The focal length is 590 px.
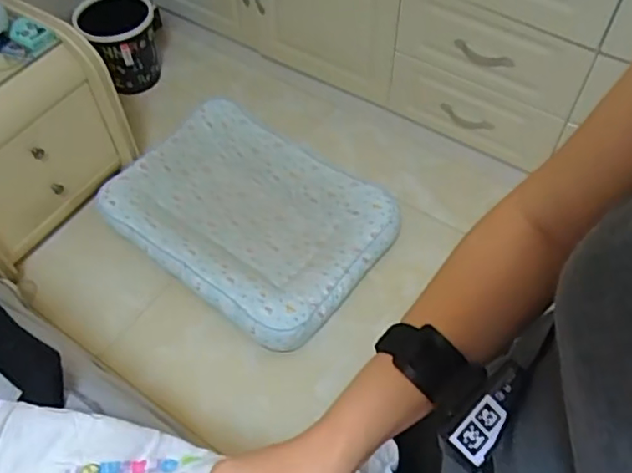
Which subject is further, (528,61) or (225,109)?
(225,109)

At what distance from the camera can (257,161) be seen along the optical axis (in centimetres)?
170.9

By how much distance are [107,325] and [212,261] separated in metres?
0.292

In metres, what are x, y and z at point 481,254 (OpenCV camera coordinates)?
(0.108, 0.011, 0.385)

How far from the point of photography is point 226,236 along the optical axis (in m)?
1.596

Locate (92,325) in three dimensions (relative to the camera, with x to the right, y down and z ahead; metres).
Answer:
(-0.542, 0.211, 1.459)

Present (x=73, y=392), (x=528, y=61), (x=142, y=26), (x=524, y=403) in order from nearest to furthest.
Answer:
(x=524, y=403), (x=73, y=392), (x=528, y=61), (x=142, y=26)

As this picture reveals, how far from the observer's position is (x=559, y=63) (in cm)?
129.5

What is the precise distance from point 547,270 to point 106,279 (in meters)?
1.283

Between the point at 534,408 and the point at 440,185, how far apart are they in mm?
1320

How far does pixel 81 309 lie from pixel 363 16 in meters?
1.053

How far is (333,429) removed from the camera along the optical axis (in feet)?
1.263

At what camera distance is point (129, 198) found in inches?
63.31

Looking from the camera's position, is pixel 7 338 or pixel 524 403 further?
pixel 7 338

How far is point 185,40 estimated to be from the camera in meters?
1.969

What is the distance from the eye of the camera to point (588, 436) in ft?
0.884

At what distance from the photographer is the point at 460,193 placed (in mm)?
1652

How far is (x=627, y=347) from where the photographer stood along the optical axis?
0.841 feet

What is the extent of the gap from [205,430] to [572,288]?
1.169 meters

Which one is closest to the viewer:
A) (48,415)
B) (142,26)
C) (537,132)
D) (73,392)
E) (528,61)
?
(48,415)

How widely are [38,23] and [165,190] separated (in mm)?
530

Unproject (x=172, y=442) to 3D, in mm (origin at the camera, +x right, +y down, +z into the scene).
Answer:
(-195, 277, 829)

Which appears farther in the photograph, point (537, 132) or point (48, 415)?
point (537, 132)
